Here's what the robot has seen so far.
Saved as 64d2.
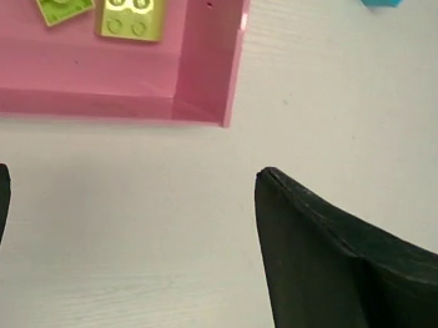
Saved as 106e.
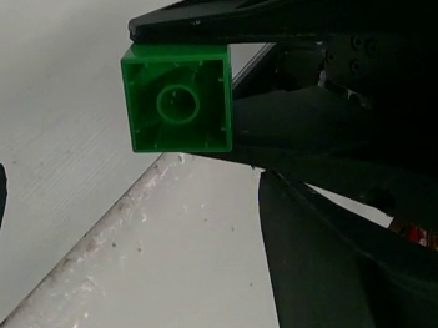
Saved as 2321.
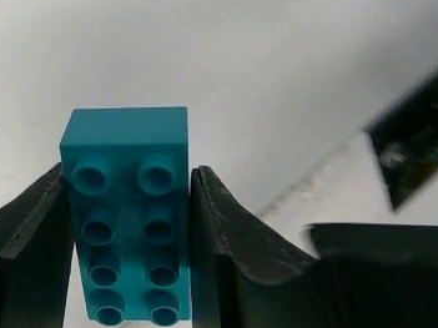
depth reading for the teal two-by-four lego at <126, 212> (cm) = 13
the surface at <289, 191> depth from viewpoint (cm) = 47
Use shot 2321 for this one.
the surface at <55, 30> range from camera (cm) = 29
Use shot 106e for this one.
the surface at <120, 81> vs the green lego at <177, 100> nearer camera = green lego at <177, 100>
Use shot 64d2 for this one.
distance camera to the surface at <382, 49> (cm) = 43
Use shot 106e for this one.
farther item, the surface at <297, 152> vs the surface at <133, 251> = surface at <133, 251>
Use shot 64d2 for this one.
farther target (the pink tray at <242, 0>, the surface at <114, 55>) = surface at <114, 55>
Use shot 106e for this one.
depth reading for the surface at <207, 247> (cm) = 59
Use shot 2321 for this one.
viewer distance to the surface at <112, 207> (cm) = 13
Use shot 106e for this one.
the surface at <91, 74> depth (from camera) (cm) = 39
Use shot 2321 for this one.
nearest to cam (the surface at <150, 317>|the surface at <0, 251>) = surface at <0, 251>
